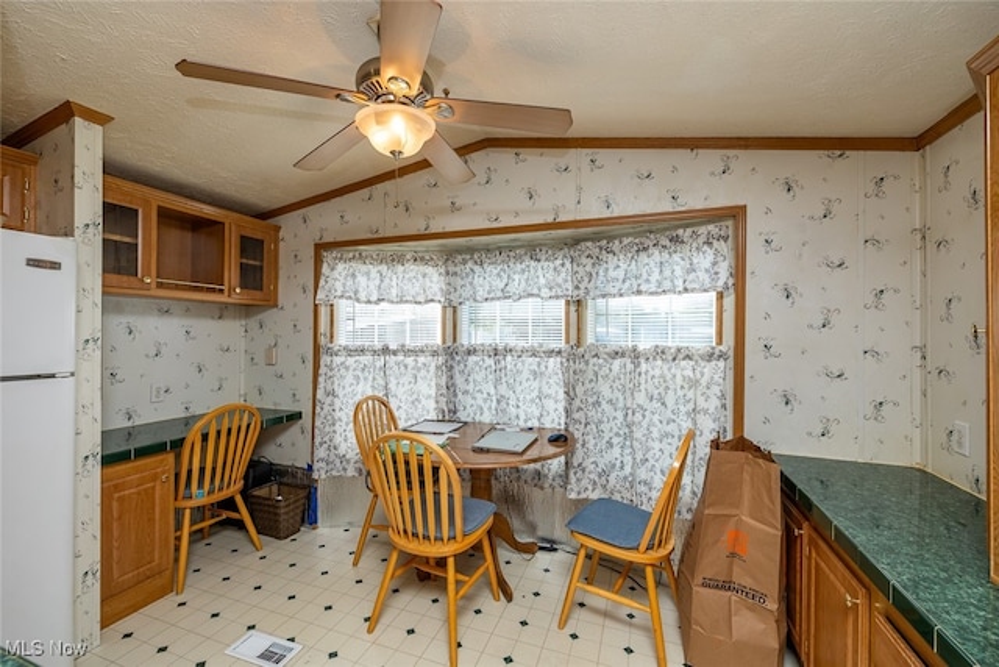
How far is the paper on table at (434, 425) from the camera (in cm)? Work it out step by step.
Endpoints: (404, 426), (463, 426)
Physical size ≈ 37.0 cm
Apparent size = 463 − 404 = 59 px
Focal length ≈ 430 px
Depth = focal length × physical size ÷ apparent size = 430 × 37.0 ÷ 59 = 269.7 cm
